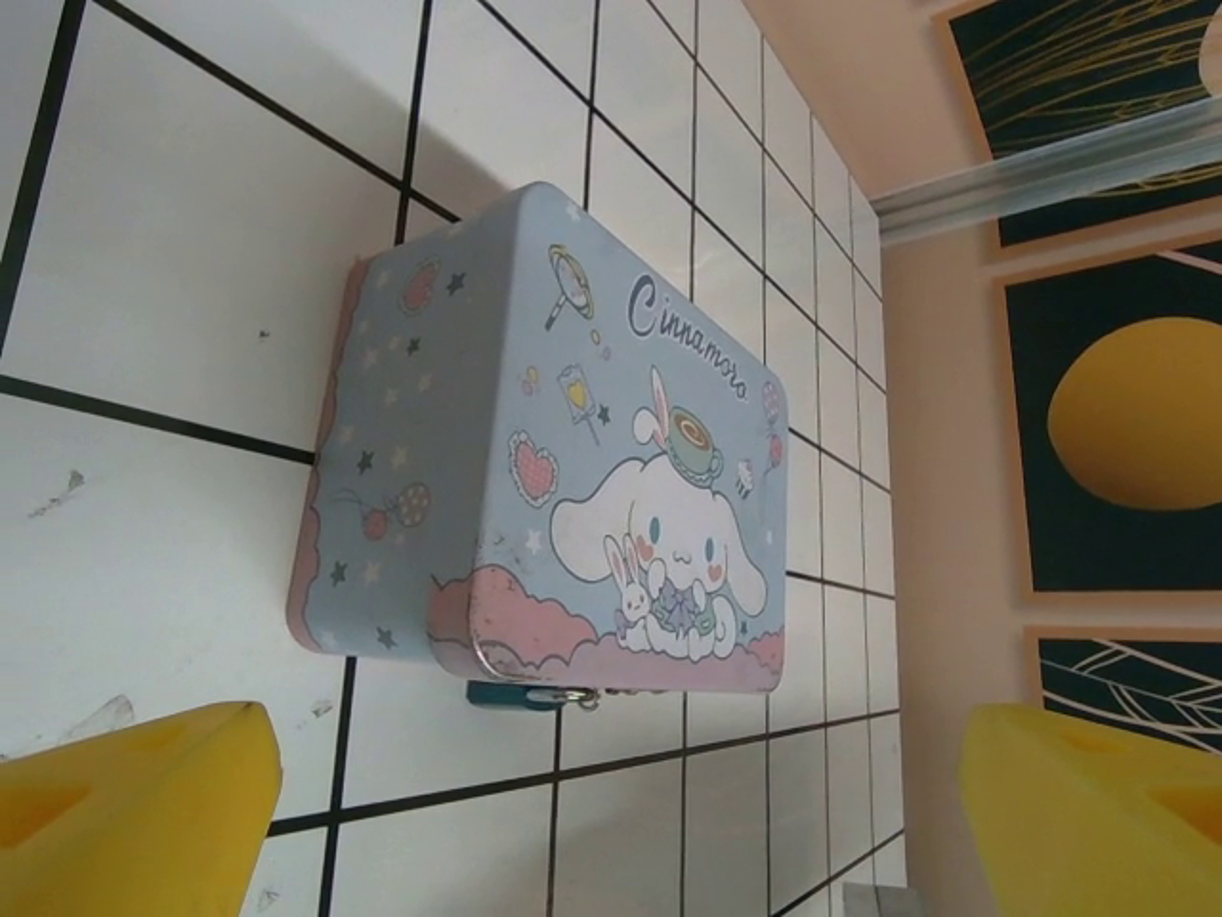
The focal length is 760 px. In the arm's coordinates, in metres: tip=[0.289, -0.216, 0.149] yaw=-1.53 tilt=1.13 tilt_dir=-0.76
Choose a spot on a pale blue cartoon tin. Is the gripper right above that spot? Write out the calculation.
Pale blue cartoon tin: pixel (548, 476)
Where the gripper would land: (105, 687)
Gap right in the image: about 0.063 m
Gap up in the image: about 0.050 m
Image right, in the arm's axes = (cos(yaw), sin(yaw)) = (cos(-1.53), sin(-1.53)) = (0.041, -0.999)
Image up, in the arm's axes = (-sin(yaw), cos(yaw)) = (0.999, 0.041)
Move = gap right * image right + gap up * image up = 0.063 * (0.041, -0.999) + 0.050 * (0.999, 0.041) = (0.053, -0.061) m
Target = tip + move = (0.289, -0.216) + (0.053, -0.061) = (0.342, -0.277) m
Distance to move = sqrt(0.053^2 + (-0.061)^2) = 0.081 m
Lined up (within 0.02 m)? 0.081 >= 0.02, so no
